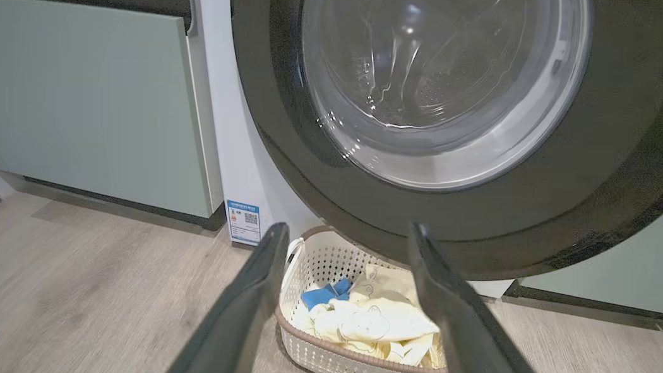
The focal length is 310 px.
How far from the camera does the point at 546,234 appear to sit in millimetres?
272

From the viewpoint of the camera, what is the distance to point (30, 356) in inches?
20.55

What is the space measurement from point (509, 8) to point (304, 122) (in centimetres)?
30.0

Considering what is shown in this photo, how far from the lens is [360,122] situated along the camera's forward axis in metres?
0.483

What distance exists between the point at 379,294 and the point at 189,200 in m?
0.434

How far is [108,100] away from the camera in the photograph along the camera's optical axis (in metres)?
0.548

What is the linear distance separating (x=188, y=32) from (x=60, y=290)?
1.889ft

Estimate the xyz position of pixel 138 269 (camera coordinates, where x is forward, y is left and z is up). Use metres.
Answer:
(0.679, 0.416, -0.181)

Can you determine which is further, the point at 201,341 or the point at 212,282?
the point at 212,282

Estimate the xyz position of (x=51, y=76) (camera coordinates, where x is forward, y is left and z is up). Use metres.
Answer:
(0.546, 0.493, 0.194)

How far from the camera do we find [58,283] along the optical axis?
63.7 centimetres

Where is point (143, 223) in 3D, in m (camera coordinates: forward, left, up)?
(0.786, 0.467, -0.094)

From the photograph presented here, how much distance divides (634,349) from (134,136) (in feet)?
3.650

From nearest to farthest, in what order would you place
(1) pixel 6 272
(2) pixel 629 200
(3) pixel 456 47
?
(2) pixel 629 200 → (3) pixel 456 47 → (1) pixel 6 272

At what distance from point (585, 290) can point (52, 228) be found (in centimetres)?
119.8

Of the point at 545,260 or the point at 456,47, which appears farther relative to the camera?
the point at 456,47

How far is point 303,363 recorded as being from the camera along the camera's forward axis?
483mm

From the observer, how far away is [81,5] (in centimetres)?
45.8

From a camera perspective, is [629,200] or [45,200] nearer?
[629,200]

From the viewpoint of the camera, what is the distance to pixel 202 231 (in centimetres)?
77.5

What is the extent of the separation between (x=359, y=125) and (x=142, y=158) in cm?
43.5

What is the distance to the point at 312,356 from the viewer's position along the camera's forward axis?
17.59 inches

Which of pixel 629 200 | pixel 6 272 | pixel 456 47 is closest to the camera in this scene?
pixel 629 200
